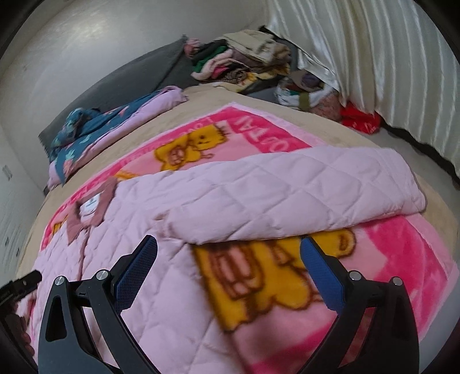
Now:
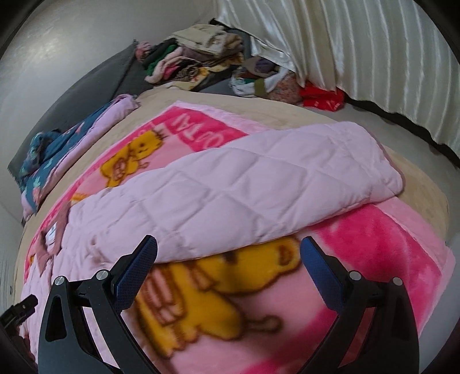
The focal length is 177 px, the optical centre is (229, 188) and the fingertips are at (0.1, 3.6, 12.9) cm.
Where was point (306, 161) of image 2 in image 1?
[361, 175]
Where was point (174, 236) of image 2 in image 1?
[264, 217]
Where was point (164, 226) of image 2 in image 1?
[254, 208]
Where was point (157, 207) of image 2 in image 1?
[242, 193]
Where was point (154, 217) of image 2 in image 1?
[240, 201]
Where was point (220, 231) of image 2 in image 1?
[302, 217]
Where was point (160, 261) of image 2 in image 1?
[247, 237]
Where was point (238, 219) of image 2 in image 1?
[316, 209]
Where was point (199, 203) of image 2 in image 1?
[284, 194]
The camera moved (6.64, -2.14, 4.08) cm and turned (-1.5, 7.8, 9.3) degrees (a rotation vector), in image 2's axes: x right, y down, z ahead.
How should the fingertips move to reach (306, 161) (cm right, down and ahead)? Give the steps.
In image 1: (361, 175)
Lens distortion: too large to triangulate
Estimated depth ≈ 17.0 cm
Right of the camera ≈ 8.0 cm
Down from the camera ≈ -2.8 cm
Offset = (right, down, depth) - fingertips = (8.0, -2.8, 17.0) - (0.1, 3.6, 12.9) = (7.9, -6.4, 4.1) cm
Between the fingers? no
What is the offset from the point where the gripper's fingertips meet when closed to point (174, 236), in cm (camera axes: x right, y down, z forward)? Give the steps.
In image 1: (264, 217)
Lens distortion: small
Without the rotation = (264, 217) rotated by (1.5, -7.8, -9.3) degrees = (243, 208)
Parallax in x = 243 - 174 = 69 px
Pixels from centre = 243 - 229 = 14 px
Depth = (focal length * move right - pixels from centre * move ahead) / parallax = (177 * 6.64 - 14 * 4.08) / 69 = (1175.28 - 57.12) / 69 = 1118.16 / 69 = 16.2 cm
Right of the camera ≈ -5.3 cm
Down from the camera ≈ 4.7 cm
Offset = (right, down, depth) - fingertips = (-5.3, 4.7, 16.2) - (0.1, 3.6, 12.9) = (-5.4, 1.1, 3.3) cm
Between the fingers? no
